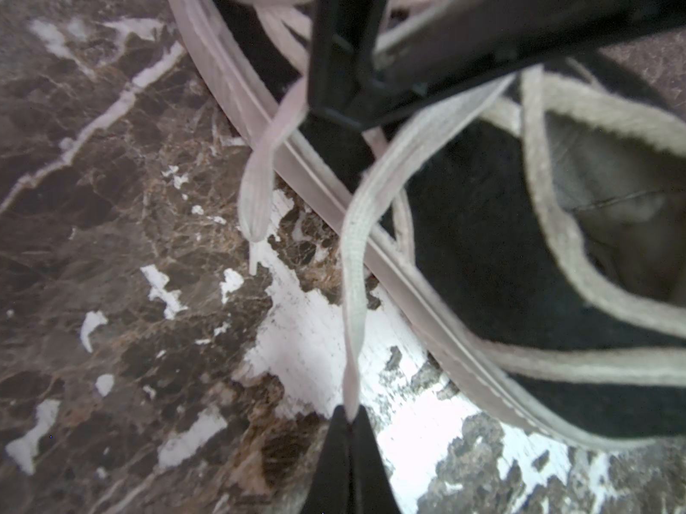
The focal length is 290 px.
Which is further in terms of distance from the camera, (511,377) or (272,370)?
(272,370)

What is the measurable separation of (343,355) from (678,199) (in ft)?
0.374

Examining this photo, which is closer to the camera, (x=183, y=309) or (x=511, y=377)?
(x=511, y=377)

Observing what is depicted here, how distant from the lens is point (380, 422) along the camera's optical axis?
11.6cm

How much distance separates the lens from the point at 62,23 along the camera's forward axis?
0.109 m

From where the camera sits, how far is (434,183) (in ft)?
0.212

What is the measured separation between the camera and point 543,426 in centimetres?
8.7

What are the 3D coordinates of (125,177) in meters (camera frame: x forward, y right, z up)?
(0.108, -0.081, 0.028)

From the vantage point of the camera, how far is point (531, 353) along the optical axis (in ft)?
0.216

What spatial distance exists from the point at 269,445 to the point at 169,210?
0.090 meters

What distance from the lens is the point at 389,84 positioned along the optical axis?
53mm

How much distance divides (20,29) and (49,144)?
42mm

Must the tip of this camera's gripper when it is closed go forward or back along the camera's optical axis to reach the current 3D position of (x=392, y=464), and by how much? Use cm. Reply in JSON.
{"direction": "forward", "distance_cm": 2.1}

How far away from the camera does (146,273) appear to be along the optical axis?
10.6cm

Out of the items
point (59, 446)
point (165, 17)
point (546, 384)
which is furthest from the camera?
point (165, 17)

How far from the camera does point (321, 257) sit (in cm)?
11.8

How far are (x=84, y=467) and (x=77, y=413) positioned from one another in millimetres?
17

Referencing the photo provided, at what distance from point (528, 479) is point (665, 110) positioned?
0.448 feet

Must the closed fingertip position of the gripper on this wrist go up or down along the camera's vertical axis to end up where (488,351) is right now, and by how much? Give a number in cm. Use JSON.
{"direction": "up", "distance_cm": 2.7}

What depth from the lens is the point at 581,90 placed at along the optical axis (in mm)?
63

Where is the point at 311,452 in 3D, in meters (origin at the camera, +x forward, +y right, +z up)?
(0.110, -0.012, -0.069)

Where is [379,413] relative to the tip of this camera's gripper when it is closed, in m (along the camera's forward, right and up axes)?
(0.021, 0.014, -0.008)

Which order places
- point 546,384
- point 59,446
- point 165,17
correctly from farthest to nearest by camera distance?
point 165,17 > point 59,446 > point 546,384

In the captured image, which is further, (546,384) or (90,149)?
(90,149)

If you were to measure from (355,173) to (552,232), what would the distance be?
0.154ft

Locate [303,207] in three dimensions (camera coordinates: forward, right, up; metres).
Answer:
(0.118, -0.016, 0.019)

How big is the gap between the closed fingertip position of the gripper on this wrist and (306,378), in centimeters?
2.4
